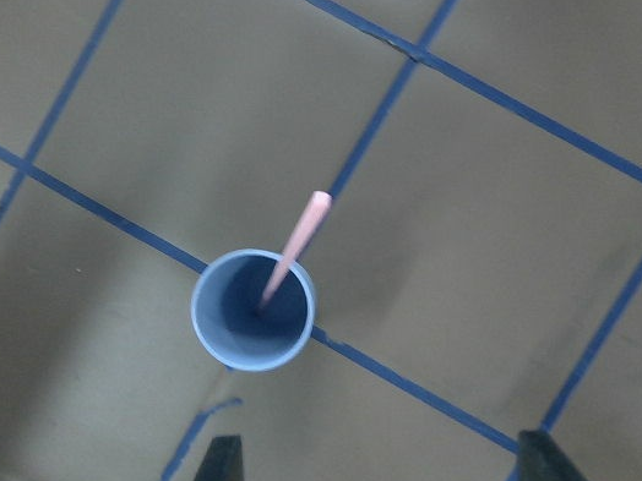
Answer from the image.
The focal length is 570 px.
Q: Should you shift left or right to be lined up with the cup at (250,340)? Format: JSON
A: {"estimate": "left"}
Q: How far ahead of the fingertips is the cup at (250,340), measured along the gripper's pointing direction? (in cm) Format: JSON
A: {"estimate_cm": 26.2}
